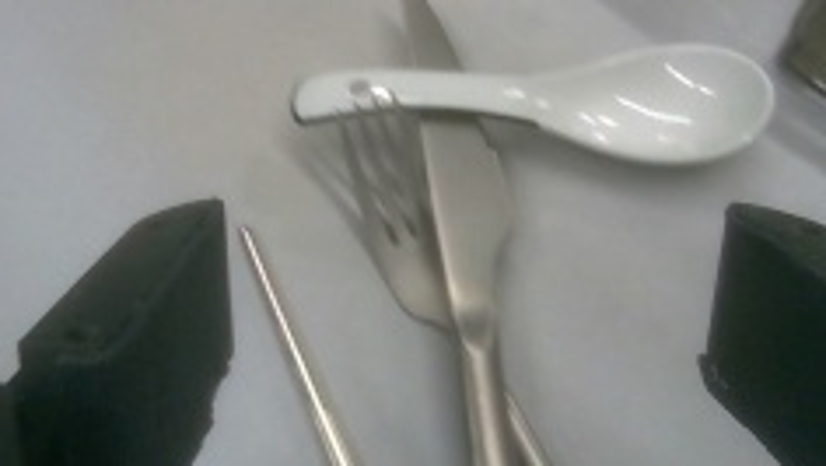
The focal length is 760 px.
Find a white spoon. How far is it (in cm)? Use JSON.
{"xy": [663, 103], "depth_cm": 22.0}
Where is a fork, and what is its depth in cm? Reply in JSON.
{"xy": [379, 134], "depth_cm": 22.2}
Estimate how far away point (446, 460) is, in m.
0.18
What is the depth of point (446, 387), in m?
0.19
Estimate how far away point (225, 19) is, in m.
0.26
